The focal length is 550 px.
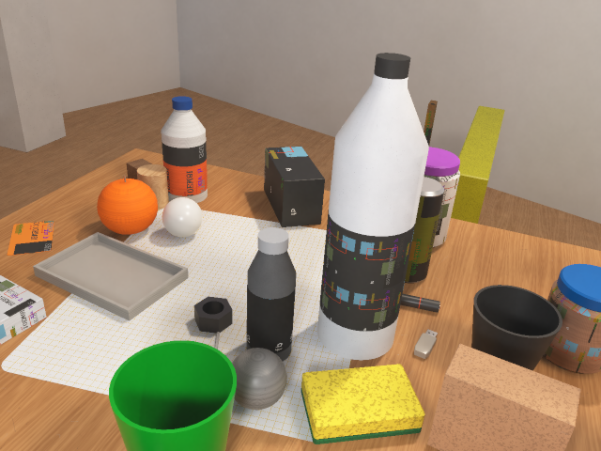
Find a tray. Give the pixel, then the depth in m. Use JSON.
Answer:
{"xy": [112, 274], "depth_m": 0.700}

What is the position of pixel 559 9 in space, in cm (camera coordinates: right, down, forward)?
(114.3, -95.2, 243.6)

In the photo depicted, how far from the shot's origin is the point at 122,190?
753 millimetres

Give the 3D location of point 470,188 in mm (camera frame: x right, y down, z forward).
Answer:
(533, -116, 1725)

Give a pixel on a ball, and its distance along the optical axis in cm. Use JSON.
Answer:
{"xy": [259, 379], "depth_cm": 49.7}

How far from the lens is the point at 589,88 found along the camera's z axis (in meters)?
2.47

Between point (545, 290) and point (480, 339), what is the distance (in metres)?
0.22

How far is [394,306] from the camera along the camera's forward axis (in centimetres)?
57.7

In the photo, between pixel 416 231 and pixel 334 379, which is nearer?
pixel 334 379

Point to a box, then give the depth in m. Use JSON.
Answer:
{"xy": [293, 186], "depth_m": 0.807}

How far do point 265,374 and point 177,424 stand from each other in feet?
0.28

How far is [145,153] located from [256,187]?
25.5 centimetres

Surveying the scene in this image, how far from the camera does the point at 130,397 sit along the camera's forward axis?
16.80 inches

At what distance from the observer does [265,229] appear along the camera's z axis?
0.54 meters

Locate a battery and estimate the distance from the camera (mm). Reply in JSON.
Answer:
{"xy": [421, 303], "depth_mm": 672}

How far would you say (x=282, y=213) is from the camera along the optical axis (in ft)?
2.71

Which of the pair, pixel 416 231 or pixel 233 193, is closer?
pixel 416 231

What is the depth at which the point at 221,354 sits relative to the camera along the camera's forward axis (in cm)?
43.1

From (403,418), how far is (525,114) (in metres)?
2.51

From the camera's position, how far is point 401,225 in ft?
1.71
